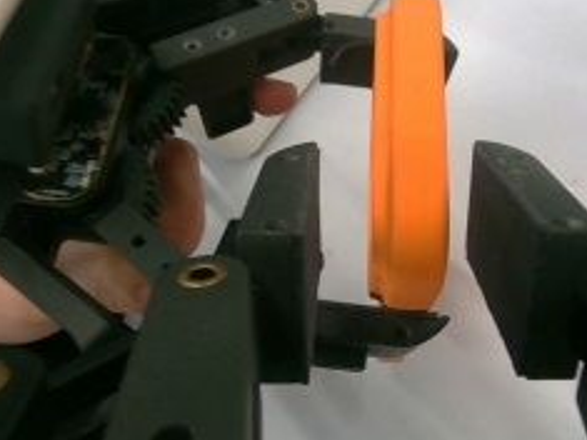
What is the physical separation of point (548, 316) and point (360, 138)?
0.250 m

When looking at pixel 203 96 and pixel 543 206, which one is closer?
pixel 543 206

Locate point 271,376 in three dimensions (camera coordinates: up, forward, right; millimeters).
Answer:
(-23, 83, -3)

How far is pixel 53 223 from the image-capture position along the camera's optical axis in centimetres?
14.3

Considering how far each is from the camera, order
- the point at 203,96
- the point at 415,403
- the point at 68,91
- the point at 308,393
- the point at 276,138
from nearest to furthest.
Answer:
the point at 68,91 → the point at 203,96 → the point at 415,403 → the point at 308,393 → the point at 276,138

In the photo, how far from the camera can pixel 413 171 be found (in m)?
0.109

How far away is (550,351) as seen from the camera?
0.264 feet

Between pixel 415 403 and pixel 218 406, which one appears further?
pixel 415 403

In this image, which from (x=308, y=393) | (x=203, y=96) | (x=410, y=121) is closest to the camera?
(x=410, y=121)

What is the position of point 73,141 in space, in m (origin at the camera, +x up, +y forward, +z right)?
(0.020, 0.139, -0.053)

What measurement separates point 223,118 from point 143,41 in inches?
1.43

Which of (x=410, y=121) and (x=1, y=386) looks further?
(x=410, y=121)

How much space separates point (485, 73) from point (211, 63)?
0.612ft

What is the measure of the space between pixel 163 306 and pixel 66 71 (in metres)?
0.084

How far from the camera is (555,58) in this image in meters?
0.266

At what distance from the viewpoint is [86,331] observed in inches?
4.99

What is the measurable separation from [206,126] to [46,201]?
0.225 feet

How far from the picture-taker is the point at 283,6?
0.520 feet

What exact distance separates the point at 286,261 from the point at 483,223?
45 millimetres

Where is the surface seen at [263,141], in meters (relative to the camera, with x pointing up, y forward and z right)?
(0.051, 0.353, -0.018)

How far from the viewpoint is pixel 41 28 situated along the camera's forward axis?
12.1 centimetres

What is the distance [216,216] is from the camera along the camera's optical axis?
367 millimetres

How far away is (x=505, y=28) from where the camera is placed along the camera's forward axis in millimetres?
288
